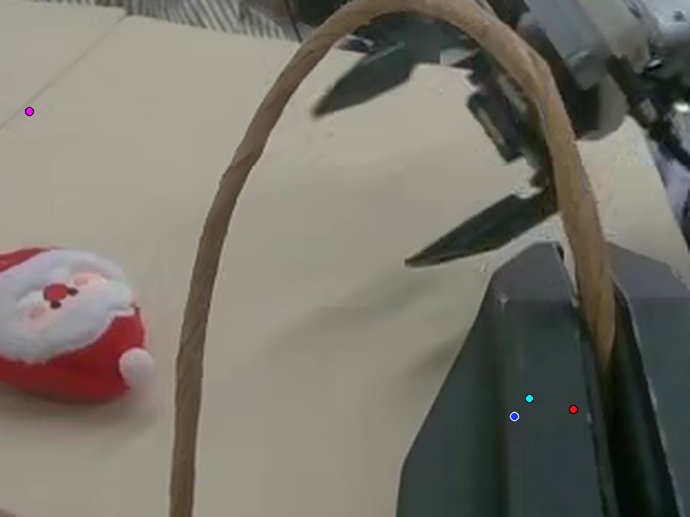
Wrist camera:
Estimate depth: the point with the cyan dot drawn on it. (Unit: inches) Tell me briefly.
Its depth is about 2.6 inches.
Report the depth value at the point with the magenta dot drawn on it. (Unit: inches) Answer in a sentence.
The camera is 23.0 inches from the point with the magenta dot drawn on it.
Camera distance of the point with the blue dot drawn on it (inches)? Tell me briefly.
Maybe 2.5 inches.
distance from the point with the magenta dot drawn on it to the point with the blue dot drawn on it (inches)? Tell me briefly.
About 22.4 inches, straight-line.
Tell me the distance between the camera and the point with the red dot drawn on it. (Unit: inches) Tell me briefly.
Roughly 2.5 inches.
